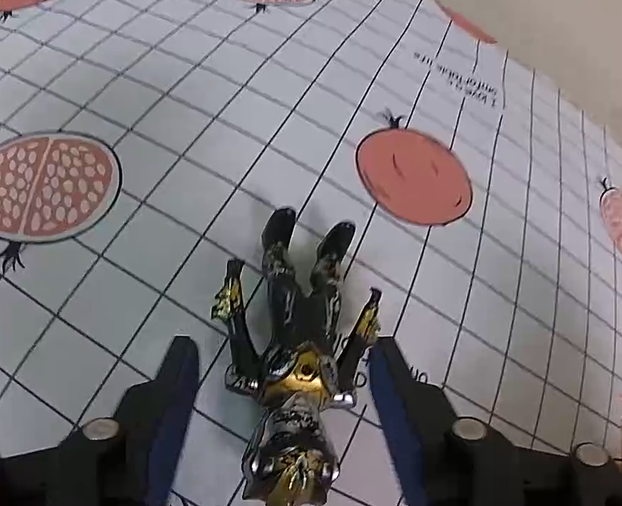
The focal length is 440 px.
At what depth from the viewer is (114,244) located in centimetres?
15.5

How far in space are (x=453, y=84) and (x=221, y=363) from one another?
236mm

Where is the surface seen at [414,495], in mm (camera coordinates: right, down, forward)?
(21, 47, 74)

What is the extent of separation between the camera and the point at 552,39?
332 millimetres

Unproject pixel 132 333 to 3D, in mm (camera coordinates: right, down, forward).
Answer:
(-63, 29, 143)

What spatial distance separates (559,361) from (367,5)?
273 mm

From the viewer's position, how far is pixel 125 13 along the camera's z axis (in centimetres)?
21.6

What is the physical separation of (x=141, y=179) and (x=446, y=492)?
0.525ft

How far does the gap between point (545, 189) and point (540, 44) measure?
19.7cm

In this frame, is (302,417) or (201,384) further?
(201,384)

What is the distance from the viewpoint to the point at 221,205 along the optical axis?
177 millimetres

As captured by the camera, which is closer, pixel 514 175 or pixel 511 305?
pixel 511 305

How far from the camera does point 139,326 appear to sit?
145 millimetres

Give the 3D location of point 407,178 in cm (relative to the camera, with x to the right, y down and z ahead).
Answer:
(4.9, -3.7, 21.4)

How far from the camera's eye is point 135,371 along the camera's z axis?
0.138m

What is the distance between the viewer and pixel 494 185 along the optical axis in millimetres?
234

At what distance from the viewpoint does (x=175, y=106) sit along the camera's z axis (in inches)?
7.63

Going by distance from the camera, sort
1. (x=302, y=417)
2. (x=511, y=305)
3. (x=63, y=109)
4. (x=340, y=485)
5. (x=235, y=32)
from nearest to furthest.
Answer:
1. (x=302, y=417)
2. (x=340, y=485)
3. (x=63, y=109)
4. (x=511, y=305)
5. (x=235, y=32)

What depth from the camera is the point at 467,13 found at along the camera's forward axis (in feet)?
1.156

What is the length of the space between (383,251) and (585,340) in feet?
0.440

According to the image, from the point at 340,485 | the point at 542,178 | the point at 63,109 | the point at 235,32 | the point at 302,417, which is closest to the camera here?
the point at 302,417

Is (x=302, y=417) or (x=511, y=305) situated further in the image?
(x=511, y=305)

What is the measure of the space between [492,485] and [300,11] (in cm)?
28.5
